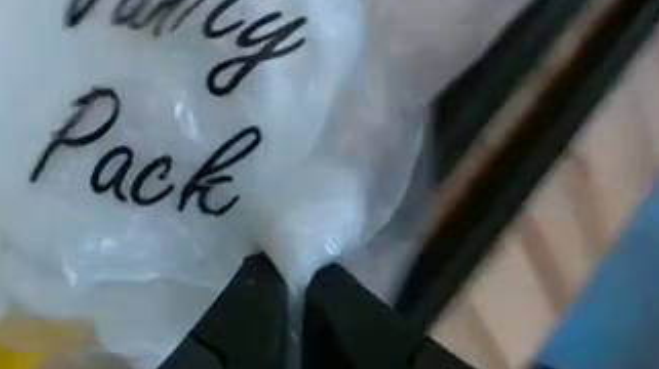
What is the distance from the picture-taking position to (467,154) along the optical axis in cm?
30.1

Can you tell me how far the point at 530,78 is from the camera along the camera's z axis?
0.32 m

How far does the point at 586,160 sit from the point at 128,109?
0.34 meters

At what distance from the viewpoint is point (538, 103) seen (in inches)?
13.77

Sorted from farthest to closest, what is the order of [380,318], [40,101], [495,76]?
1. [495,76]
2. [40,101]
3. [380,318]

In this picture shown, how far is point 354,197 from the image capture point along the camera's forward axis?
0.12 m

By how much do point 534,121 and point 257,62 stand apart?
0.26 metres

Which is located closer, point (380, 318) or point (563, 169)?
point (380, 318)

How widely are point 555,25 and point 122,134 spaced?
10.31 inches

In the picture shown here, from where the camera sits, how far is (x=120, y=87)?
0.376 feet

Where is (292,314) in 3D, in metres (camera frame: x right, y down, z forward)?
(-0.005, 0.017, 0.088)

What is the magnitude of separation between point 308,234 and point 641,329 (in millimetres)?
2730

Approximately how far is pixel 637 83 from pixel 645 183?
0.08 metres

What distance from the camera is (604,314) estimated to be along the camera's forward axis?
2.35 m

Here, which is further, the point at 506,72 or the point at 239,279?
the point at 506,72

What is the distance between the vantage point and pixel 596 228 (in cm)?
43.1

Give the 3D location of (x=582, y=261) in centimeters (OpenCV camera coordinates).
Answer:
(15.0, 4.6, 43.1)

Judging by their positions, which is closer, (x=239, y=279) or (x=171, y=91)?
(x=239, y=279)

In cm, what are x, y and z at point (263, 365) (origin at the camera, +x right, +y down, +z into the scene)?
(-0.7, 1.8, 6.8)

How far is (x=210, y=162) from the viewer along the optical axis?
114 mm

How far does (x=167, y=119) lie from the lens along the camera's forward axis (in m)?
0.11

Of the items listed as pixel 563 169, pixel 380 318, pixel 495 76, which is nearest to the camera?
pixel 380 318

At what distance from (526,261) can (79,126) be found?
31.3 centimetres
